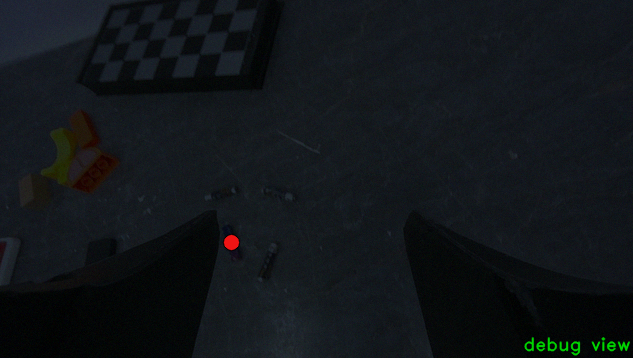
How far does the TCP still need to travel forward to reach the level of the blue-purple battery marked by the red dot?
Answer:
9.4 centimeters
